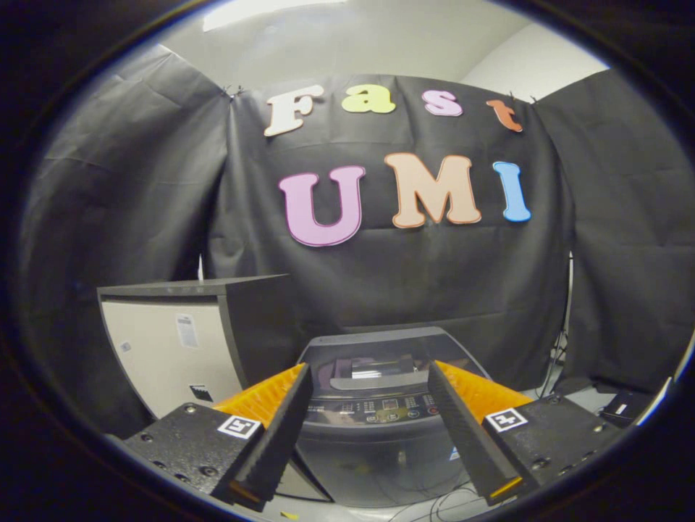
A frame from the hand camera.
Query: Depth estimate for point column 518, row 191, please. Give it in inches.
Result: 27.5 in
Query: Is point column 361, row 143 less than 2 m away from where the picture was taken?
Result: yes
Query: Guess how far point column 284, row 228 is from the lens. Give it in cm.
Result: 75.7 cm
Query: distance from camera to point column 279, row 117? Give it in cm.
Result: 77.1 cm
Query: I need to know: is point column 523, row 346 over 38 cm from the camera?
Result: yes
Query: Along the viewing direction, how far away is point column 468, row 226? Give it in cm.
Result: 70.7 cm
